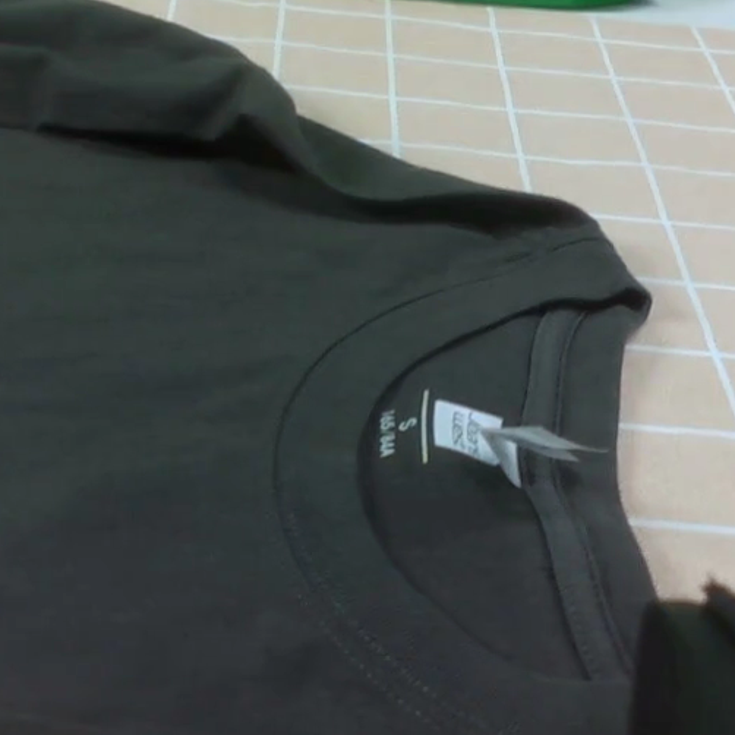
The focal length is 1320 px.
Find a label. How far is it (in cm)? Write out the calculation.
Position in the image: (461, 423)
Endpoints: (433, 416), (516, 455)
Span in the image = √((516 - 433)² + (455 - 416)²) = 92 px
Physical span ≈ 2.6 cm
Depth = focal length × physical span / span in the image = 1320 × 2.6 / 92 = 37.3 cm
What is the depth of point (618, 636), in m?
0.31
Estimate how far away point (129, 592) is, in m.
0.30
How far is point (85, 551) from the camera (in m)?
0.31
